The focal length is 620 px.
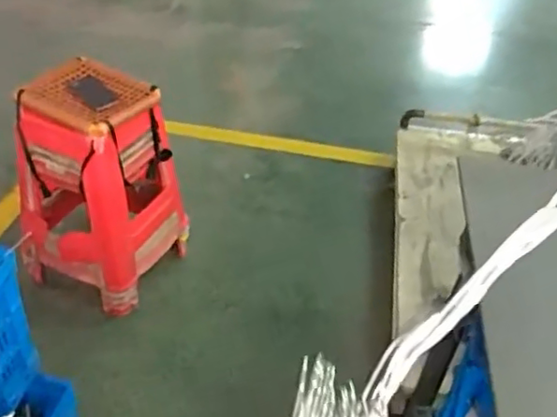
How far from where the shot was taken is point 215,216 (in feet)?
7.04

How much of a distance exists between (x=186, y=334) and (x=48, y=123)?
689 millimetres

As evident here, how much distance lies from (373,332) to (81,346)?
813 millimetres

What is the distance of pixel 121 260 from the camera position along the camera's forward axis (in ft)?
5.72

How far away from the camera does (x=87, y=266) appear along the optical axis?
176.1 centimetres

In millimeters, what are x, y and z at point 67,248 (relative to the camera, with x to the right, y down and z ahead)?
(-596, 113, 1744)

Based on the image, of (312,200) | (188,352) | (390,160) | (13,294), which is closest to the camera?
(13,294)

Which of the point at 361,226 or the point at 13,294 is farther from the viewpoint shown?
the point at 361,226

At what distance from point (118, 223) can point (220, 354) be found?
458 millimetres

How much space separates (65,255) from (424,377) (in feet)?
3.38

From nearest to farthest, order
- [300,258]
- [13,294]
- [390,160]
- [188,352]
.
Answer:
[13,294] → [188,352] → [300,258] → [390,160]

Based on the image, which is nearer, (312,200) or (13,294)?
(13,294)

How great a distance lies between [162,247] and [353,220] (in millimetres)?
682

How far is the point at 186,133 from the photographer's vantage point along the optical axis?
266.8 centimetres

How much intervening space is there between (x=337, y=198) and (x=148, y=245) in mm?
788

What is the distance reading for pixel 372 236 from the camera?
2.06m

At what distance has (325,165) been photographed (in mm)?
2497

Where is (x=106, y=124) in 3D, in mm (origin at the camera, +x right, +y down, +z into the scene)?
(-420, -204, 1504)

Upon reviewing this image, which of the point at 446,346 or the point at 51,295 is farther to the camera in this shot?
the point at 51,295

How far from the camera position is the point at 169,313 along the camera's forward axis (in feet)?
5.94

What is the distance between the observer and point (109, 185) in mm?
1587

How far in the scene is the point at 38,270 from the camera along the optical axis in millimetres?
1810

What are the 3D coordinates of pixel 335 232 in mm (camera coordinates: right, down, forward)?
(192, 80, 2080)
